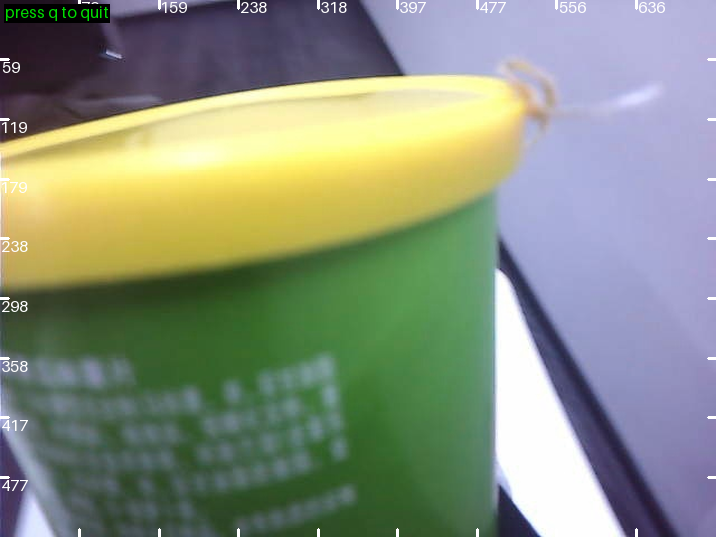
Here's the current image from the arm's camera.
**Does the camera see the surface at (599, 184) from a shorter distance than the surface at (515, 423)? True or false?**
false

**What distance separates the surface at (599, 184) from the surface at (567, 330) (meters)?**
0.415 meters

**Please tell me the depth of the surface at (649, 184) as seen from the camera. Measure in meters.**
0.766 meters

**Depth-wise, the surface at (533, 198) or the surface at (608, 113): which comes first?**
the surface at (608, 113)

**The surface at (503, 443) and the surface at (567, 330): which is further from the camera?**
the surface at (567, 330)

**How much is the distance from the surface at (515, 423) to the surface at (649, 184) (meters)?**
0.512 meters

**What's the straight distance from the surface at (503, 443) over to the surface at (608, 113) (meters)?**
0.611 meters

